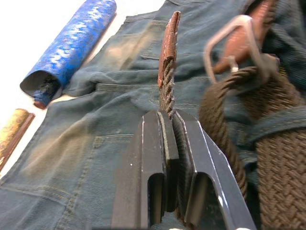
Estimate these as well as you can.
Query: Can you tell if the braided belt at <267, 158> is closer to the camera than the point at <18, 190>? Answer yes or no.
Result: yes
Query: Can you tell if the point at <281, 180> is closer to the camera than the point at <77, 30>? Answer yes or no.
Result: yes
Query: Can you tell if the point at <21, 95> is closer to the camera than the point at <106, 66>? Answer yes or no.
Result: no
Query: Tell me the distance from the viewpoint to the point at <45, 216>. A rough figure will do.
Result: 22 centimetres
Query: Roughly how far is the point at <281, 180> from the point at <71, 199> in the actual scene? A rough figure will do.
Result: 21 centimetres
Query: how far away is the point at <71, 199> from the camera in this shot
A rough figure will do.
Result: 21 centimetres
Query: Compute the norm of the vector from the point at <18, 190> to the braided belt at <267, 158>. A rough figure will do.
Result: 33 centimetres
